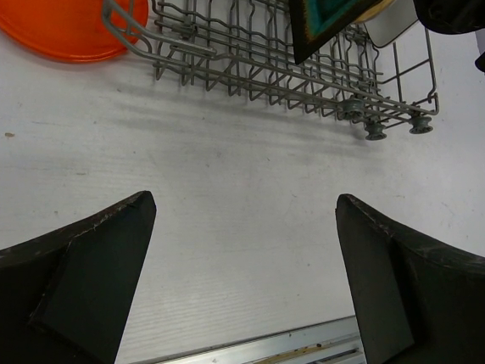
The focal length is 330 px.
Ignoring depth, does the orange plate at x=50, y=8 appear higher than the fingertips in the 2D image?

yes

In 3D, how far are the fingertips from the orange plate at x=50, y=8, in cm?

31.1 cm

